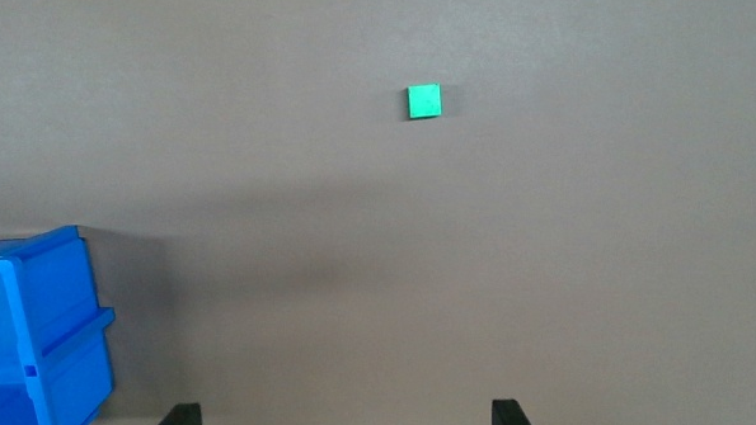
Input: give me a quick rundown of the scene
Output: A small green cube sits alone on a plain grey surface. A blue plastic bin is partly in view at the left edge, casting a shadow beside it. Two dark gripper tips show at the bottom edge.
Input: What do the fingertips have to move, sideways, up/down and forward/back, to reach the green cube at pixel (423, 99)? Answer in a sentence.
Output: The end effector reaches the green cube at pixel (423, 99) with its fingertips after moving 6.3 cm right, 16.2 cm up and 40.7 cm forward.
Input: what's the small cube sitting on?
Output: a plain grey surface
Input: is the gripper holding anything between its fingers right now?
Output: no, nothing between them
